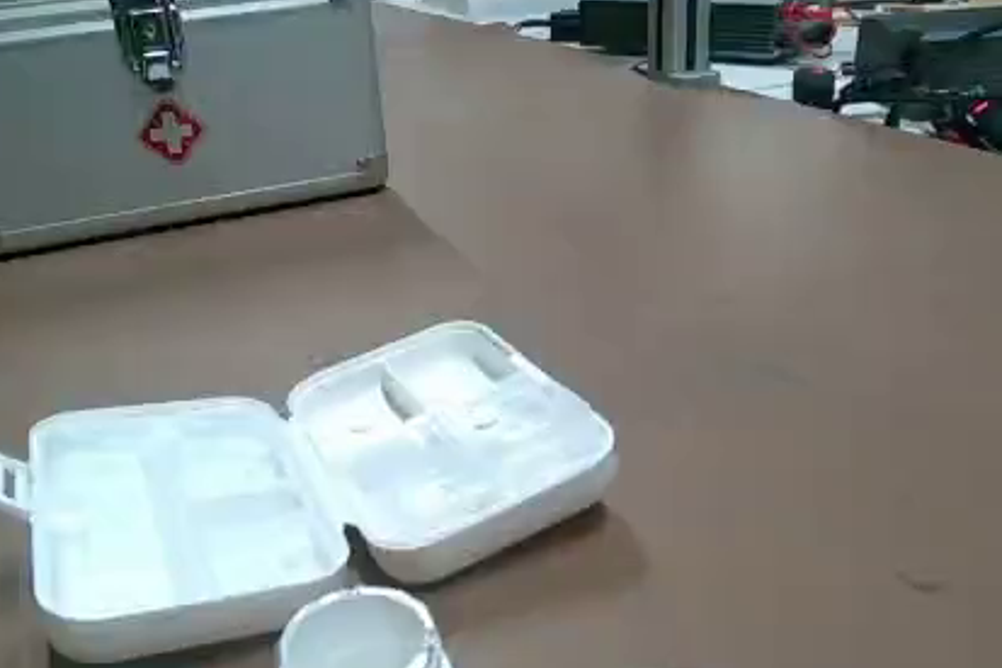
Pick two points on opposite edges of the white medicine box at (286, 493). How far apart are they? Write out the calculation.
True size ≈ 15.3 cm
Edges: (32, 554), (603, 419)
Apparent size = sqrt((603 - 32)^2 + (554 - 419)^2) = 587 px
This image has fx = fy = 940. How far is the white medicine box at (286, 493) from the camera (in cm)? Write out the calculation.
Distance = focal length * true size / apparent size = 940 * 15.3 / 587 = 24.5 cm
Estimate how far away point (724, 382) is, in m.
0.34
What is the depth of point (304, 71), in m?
0.53
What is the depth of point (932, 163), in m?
0.56
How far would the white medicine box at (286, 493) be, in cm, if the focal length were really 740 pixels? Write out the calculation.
Distance = focal length * true size / apparent size = 740 * 15.3 / 587 = 19.3 cm
